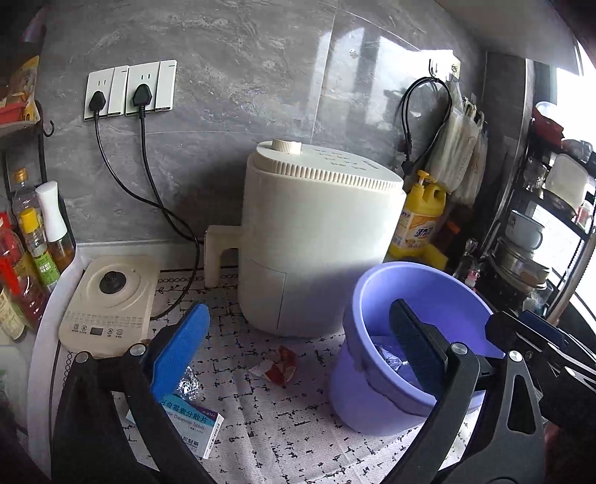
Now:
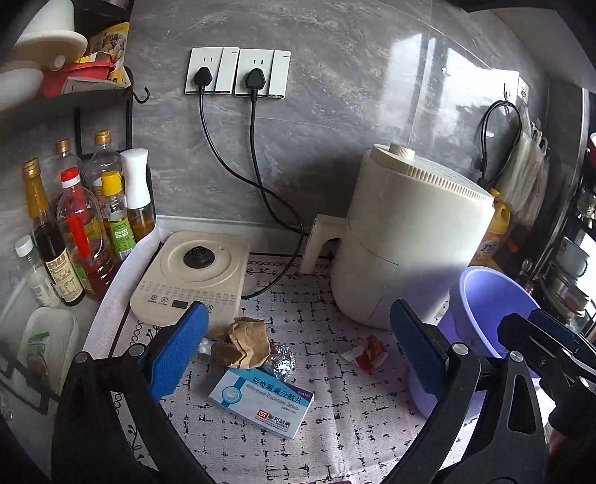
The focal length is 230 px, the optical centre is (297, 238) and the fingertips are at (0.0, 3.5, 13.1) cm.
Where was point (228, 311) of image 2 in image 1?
[135, 335]
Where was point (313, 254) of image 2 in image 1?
[212, 266]
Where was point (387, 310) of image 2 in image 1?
[300, 318]
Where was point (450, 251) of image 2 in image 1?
[356, 248]
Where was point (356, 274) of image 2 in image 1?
[253, 284]
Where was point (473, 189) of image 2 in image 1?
[377, 177]
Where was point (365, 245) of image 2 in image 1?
[255, 254]
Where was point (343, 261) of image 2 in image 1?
[239, 272]
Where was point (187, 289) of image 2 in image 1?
[103, 316]
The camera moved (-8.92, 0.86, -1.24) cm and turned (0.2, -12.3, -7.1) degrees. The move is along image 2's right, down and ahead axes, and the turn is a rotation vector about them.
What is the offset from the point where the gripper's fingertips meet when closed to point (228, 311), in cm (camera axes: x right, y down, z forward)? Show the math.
Same point in image 1: (135, 335)
Lens distortion: too large to triangulate
Estimated depth ≈ 29.8 cm
Right of the camera ≈ -9.6 cm
Down from the camera ≈ 10.2 cm
Offset = (right, down, depth) - fingertips = (-9.6, 10.2, 29.8) - (0.0, 3.5, 13.1) = (-9.6, 6.7, 16.7) cm
Would closing now pinch that exact spot? no
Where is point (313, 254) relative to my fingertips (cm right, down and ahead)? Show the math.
Same point in image 1: (212, 266)
Lens distortion: too large to triangulate
Estimated depth ≈ 38.4 cm
Right of the camera = (x - centre x) * depth / focal length = (313 - 297) * 38.4 / 230 = 2.7 cm
Down from the camera = (y - centre y) * depth / focal length = (254 - 238) * 38.4 / 230 = 2.7 cm
Offset = (right, down, depth) - fingertips = (2.7, 2.7, 38.4) - (0.0, 3.5, 13.1) = (2.7, -0.8, 25.3) cm
Would closing now pinch that exact spot? no
